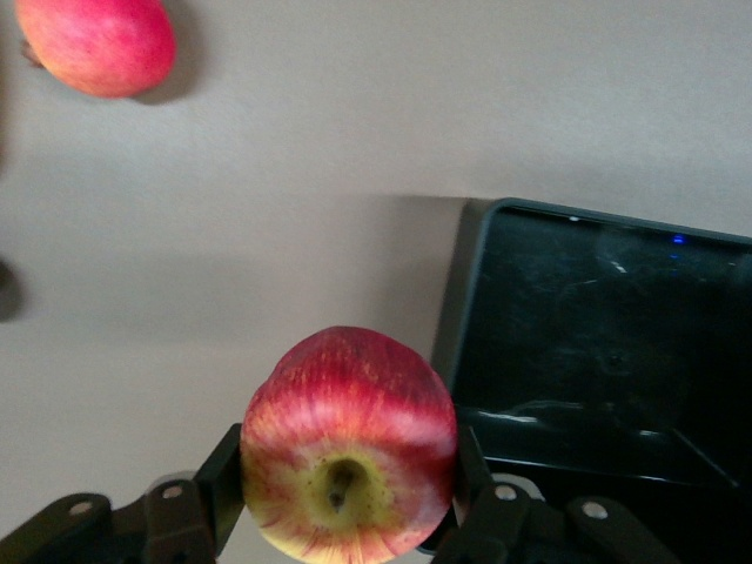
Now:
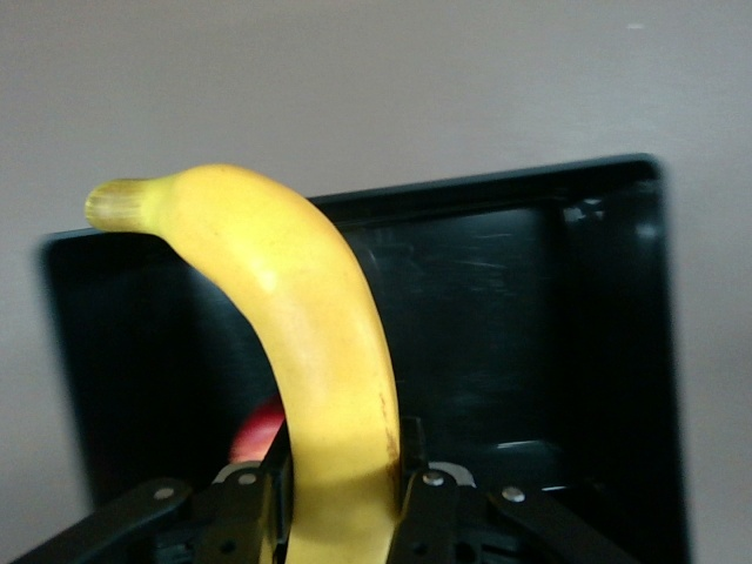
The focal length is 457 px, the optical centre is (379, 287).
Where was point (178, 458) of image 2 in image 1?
hidden
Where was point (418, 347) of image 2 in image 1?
[659, 349]
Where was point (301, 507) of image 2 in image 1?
moved
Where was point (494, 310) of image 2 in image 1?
[733, 338]
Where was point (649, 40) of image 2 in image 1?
out of view
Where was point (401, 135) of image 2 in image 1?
[734, 166]
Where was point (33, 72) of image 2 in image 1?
out of view
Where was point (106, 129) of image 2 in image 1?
[475, 68]
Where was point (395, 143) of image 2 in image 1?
[725, 171]
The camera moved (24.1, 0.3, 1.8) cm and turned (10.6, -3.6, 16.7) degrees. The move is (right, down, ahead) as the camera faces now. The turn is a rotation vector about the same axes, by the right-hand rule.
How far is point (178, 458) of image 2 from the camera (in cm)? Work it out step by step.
Same point in image 1: hidden, so can't triangulate
Depth by eye: about 32.4 cm
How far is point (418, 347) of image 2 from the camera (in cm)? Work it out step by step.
Same point in image 1: (659, 349)
Lens distortion: small
Corrected for the turn = (659, 349) rotated by (-10.6, 3.6, -16.7) degrees = (727, 346)
Parallax in x = 727 - 418 = 309 px
Pixels from centre = 727 - 379 = 348 px
Depth = (focal length * move right - pixels from centre * move ahead) / parallax = (457 * 24.1 - 348 * 1.8) / 309 = (11013.7 - 626.4) / 309 = 10387.3 / 309 = 33.6 cm
